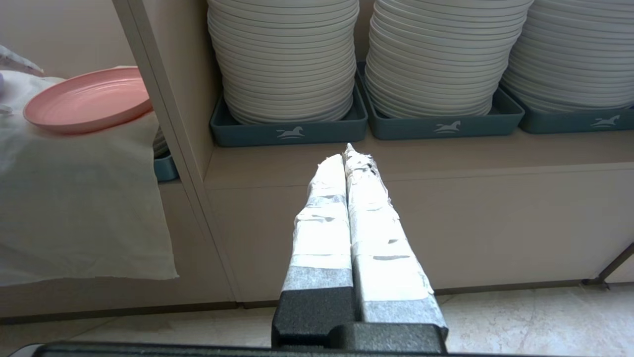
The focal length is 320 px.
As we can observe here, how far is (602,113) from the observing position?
1.746ft

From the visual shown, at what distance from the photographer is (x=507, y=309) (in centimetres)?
71.5

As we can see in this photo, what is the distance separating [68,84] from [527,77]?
2.591 ft

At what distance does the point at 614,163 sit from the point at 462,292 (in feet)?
1.305

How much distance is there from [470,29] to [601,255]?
595 millimetres

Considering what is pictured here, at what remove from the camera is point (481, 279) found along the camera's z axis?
0.701m

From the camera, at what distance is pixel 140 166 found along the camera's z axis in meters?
0.450

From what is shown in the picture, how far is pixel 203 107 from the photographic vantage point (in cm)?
48.9

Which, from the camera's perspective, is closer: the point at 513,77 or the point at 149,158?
the point at 149,158

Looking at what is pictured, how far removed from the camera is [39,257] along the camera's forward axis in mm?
512

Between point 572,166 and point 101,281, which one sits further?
point 101,281

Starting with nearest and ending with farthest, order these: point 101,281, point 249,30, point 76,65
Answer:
1. point 249,30
2. point 101,281
3. point 76,65

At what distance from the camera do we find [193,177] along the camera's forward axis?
0.468m

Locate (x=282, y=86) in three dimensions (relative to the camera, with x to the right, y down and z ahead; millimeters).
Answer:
(-53, -142, 483)

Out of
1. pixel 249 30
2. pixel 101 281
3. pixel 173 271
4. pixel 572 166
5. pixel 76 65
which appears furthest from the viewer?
pixel 76 65

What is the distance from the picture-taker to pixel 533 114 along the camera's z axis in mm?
532

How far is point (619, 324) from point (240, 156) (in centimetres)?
88.1

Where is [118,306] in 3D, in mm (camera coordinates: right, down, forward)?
(-448, 285, 712)

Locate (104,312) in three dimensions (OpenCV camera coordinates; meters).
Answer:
(-0.491, 0.306, 0.731)

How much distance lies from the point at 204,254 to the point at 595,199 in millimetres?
703

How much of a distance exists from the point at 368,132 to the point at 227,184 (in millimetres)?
254

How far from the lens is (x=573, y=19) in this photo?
47.5cm

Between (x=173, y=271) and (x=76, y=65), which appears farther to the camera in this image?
(x=76, y=65)
